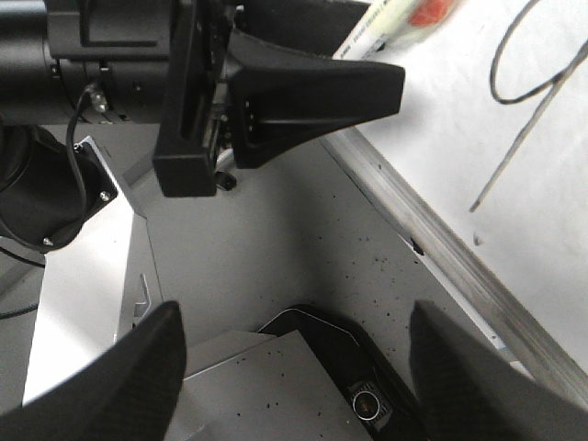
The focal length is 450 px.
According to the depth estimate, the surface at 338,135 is 27.2 centimetres from the camera.
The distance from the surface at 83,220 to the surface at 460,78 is 35.4 centimetres.
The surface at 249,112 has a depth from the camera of 18.3 centimetres.
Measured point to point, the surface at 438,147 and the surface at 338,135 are 6.9 centimetres apart.
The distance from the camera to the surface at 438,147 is 22.2 centimetres.
